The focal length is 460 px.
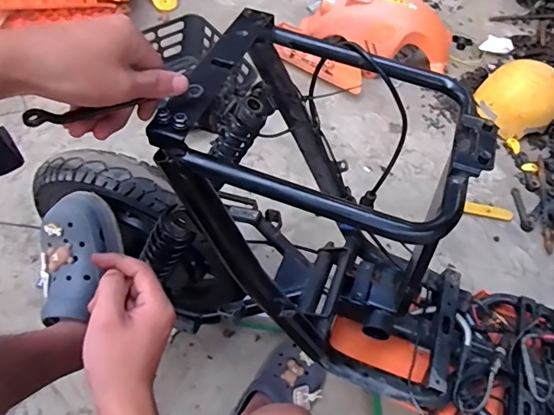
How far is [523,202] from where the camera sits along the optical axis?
1135mm

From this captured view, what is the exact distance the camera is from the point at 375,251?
2.347ft

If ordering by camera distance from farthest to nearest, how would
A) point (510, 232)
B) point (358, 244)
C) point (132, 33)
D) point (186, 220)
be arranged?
point (510, 232) → point (358, 244) → point (186, 220) → point (132, 33)

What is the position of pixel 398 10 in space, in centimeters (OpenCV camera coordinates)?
(33.2, -53.9, 121.8)

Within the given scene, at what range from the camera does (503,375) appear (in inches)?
25.81

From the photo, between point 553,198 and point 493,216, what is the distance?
18.5 centimetres

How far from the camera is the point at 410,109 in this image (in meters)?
1.268

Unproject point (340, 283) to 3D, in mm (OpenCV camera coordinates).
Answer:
(93, 111, 668)

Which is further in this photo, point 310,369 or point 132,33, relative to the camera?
point 310,369

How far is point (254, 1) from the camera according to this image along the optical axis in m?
1.479

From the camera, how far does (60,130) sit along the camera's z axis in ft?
3.718

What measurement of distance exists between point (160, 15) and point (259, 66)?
1.052 meters

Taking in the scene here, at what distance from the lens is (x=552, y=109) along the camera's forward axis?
1.187 metres

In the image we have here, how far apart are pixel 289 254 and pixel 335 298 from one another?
11.0 centimetres

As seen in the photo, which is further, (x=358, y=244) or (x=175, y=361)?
(x=175, y=361)

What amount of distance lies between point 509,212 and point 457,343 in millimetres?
553

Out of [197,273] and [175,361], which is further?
[175,361]

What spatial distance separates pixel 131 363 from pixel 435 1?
1623mm

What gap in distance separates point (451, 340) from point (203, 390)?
0.464 metres

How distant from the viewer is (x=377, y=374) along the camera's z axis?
645 mm

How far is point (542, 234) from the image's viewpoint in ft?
3.557

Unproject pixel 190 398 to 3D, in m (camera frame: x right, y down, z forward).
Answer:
(-0.159, 0.352, 0.862)

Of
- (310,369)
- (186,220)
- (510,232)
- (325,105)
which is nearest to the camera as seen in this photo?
(186,220)
